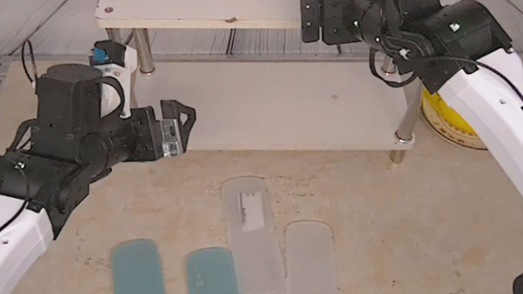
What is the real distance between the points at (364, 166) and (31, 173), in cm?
66.1
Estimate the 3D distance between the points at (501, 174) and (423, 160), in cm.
54.9
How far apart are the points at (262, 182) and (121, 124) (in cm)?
40.5
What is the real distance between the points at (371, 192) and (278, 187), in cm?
16.1
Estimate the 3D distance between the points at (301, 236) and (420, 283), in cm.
19.5
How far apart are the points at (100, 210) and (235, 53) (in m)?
0.45
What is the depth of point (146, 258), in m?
0.95
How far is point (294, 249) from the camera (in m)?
0.95
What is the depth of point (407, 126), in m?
0.99
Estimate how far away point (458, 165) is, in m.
1.07
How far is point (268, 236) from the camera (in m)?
0.97
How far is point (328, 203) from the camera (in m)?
1.01
